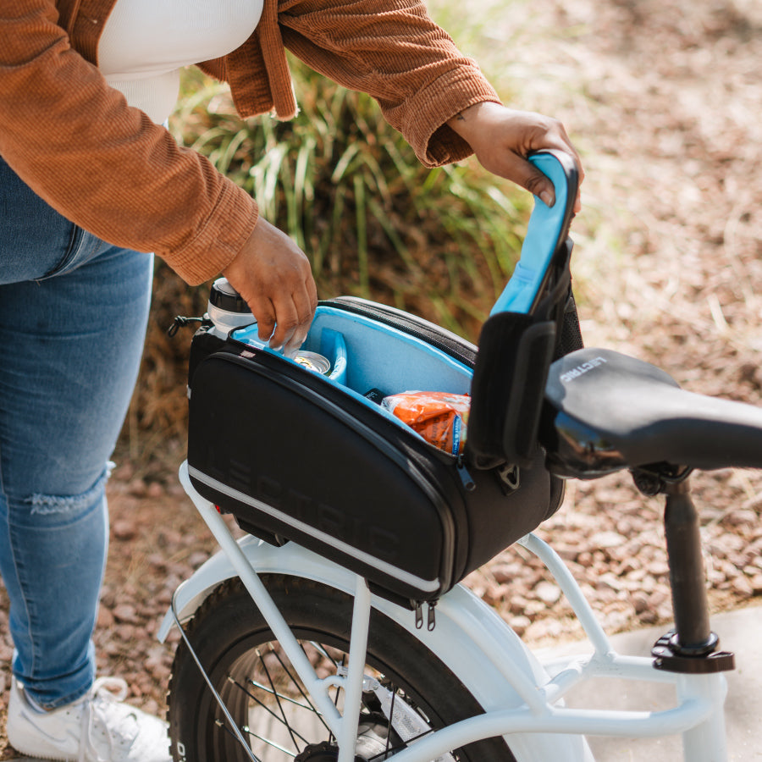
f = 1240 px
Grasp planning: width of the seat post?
0.03 m
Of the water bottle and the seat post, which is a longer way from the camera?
the water bottle
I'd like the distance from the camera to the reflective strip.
1.38 m
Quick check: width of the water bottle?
0.06 m
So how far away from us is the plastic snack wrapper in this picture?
1.38 m
